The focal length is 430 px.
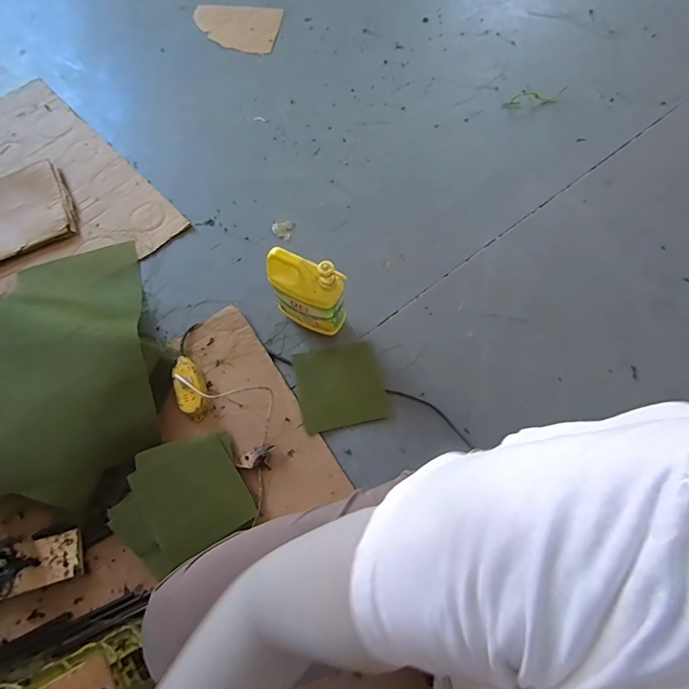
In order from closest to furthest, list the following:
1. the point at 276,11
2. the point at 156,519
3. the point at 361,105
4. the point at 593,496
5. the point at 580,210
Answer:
1. the point at 593,496
2. the point at 156,519
3. the point at 580,210
4. the point at 361,105
5. the point at 276,11

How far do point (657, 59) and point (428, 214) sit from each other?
0.860 meters

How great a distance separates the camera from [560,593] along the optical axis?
5.88 inches

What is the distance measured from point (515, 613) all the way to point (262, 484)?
0.744m

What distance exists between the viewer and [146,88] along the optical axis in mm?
1317

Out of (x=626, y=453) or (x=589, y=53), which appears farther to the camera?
(x=589, y=53)

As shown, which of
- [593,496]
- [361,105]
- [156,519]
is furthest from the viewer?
[361,105]

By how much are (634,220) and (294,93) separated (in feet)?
3.217

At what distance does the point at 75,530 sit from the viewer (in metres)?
0.825

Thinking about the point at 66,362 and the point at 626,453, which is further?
the point at 66,362

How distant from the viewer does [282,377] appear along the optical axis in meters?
0.933

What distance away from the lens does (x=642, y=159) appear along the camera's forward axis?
1.125 metres

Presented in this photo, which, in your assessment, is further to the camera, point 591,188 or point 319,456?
point 591,188

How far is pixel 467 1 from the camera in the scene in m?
1.394

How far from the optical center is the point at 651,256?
1.012m

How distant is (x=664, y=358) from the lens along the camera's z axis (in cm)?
92.2

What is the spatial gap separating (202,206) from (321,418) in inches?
25.33

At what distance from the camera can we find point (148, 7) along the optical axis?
1.450 metres

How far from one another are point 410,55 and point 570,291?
88.6 centimetres

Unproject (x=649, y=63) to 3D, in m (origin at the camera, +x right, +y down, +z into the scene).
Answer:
(0.875, -0.807, 1.227)

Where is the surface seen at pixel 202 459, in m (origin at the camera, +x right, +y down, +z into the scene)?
(-0.282, 0.228, 0.862)

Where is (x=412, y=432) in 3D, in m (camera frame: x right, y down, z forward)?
(0.137, 0.178, 0.876)

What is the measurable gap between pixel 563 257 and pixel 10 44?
1858mm
